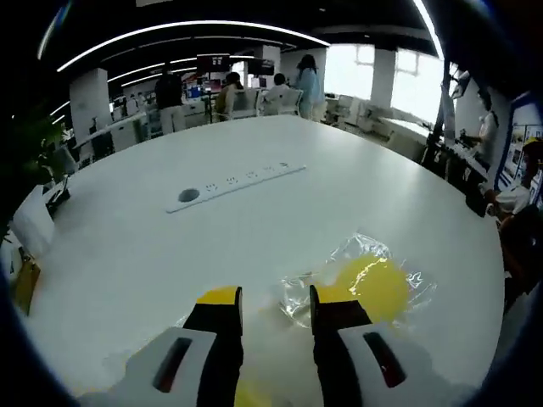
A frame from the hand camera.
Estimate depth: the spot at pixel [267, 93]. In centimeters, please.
I'd estimate 262.0 centimeters.
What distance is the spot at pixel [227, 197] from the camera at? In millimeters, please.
294 millimeters from the camera.
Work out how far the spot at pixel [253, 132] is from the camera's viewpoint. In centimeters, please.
About 62.3 centimeters.
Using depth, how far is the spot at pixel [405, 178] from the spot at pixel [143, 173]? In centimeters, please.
69.6 centimeters or so.
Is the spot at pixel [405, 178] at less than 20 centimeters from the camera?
No.
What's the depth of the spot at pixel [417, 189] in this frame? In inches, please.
Roughly 13.7 inches.
